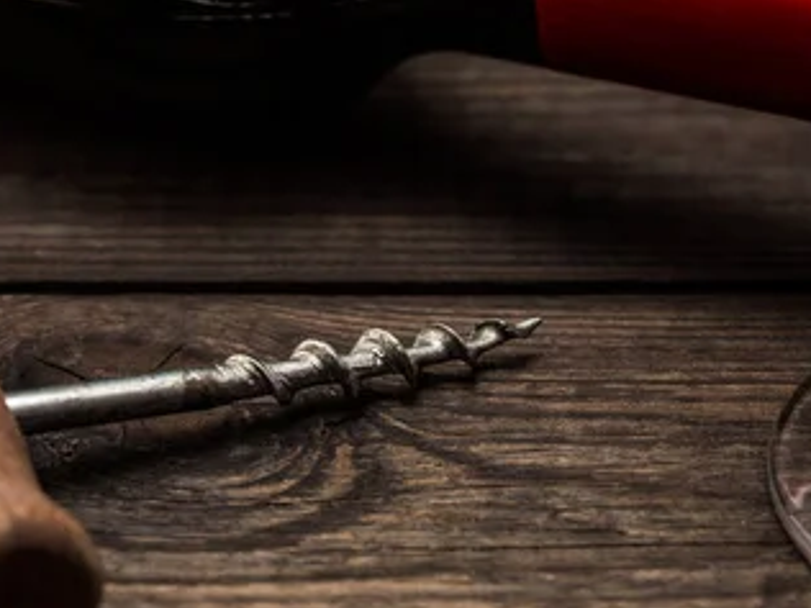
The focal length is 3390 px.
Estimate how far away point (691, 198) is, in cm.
50.3
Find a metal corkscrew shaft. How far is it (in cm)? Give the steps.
Position in the image: (255, 375)
Opposite edges: (14, 416), (537, 324)
Size in the image = sqrt((537 - 14)^2 + (416 - 324)^2) = 531 px
Actual size: about 6.8 cm
Depth = focal length * actual size / size in the image = 3390 * 6.8 / 531 = 43.4 cm
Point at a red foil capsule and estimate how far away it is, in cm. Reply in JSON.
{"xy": [784, 3], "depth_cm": 43.9}
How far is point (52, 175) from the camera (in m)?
0.508
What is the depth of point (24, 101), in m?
0.528
